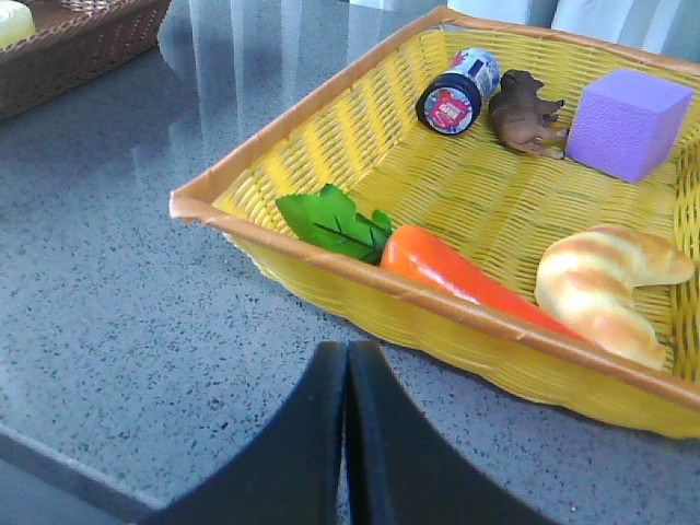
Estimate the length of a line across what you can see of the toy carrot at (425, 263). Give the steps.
Actual size ≈ 16.4 cm
Edge pixels: (285, 197), (582, 338)
Size in pixels = sqrt((582 - 285)^2 + (338 - 197)^2) = 329 px
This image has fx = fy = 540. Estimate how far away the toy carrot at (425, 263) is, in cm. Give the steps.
Distance from the camera = focal length * actual size / size in pixels = 540 * 16.4 / 329 = 26.9 cm
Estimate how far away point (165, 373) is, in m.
0.280
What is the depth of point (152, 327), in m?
0.301
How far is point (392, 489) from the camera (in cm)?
6.1
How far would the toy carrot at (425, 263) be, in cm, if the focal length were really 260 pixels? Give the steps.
Distance from the camera = focal length * actual size / size in pixels = 260 * 16.4 / 329 = 13.0 cm
